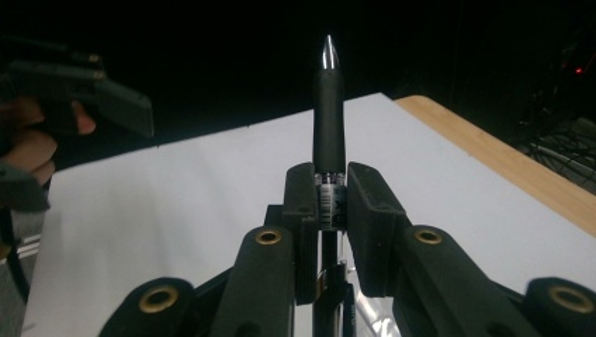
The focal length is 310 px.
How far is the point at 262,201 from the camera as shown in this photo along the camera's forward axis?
0.343 meters

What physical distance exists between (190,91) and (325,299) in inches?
28.39

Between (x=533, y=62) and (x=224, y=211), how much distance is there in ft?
4.882

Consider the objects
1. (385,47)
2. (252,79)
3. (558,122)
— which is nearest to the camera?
(252,79)

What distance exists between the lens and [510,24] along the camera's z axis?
3.857ft

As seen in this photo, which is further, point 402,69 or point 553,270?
point 402,69

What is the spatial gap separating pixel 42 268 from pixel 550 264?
0.467 meters

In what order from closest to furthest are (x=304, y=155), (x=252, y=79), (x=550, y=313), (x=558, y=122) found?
(x=550, y=313) → (x=304, y=155) → (x=252, y=79) → (x=558, y=122)

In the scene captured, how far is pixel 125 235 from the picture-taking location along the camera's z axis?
30.4cm

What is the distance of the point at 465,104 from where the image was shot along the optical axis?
136.3cm

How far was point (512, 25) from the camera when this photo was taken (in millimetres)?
1178

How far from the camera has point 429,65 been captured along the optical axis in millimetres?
1259

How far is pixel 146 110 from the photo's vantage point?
0.192 meters

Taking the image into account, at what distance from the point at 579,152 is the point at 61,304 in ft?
6.942

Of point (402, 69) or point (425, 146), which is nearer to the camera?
point (425, 146)

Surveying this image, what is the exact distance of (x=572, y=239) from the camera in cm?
30.3

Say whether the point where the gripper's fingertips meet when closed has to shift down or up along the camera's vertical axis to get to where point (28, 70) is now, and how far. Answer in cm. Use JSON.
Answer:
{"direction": "up", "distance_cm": 6.7}

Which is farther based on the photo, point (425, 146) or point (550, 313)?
point (425, 146)

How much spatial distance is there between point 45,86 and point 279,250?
204 mm

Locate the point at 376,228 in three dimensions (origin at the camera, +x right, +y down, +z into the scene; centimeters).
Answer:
(1.9, 1.4, 7.3)

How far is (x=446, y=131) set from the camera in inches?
19.09

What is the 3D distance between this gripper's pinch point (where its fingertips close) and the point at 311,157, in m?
0.296

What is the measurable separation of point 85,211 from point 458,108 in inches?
57.45

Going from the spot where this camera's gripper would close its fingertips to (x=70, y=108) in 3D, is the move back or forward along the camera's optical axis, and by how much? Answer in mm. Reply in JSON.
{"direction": "forward", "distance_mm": 84}

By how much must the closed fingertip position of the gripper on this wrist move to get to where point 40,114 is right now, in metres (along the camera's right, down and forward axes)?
(-0.178, -0.044, 0.086)

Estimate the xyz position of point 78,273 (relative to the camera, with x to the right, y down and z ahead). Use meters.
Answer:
(-0.197, 0.093, 0.271)

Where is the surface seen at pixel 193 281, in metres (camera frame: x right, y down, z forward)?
(-0.092, 0.099, 0.267)
